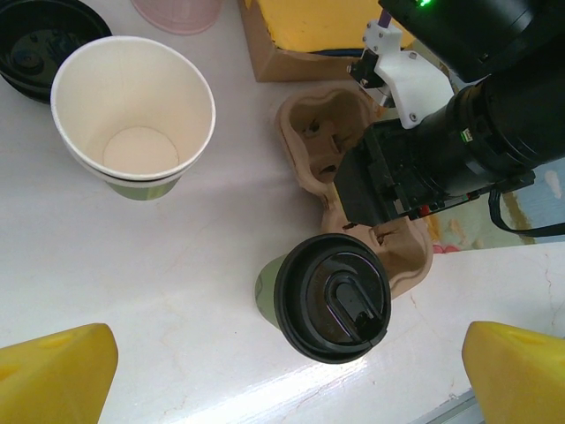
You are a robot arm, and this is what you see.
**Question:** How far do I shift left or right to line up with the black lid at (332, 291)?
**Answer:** 3.0 centimeters right, more or less.

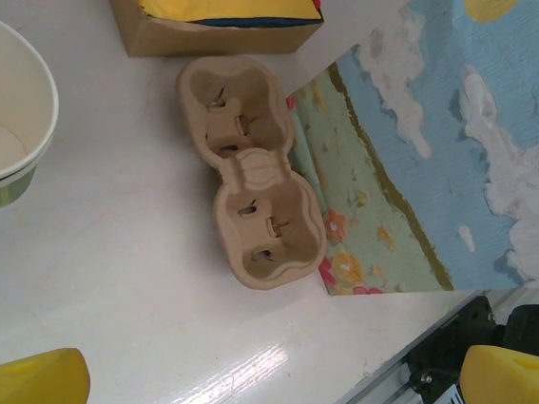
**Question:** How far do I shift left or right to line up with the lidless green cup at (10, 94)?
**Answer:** 15.8 centimeters left, more or less.

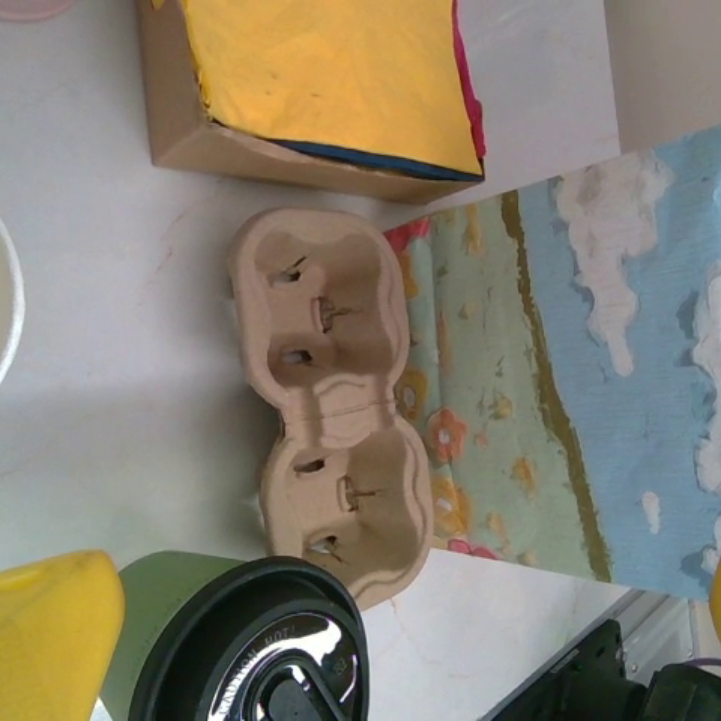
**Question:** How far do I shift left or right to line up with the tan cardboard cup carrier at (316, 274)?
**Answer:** 5.6 centimeters left, more or less.

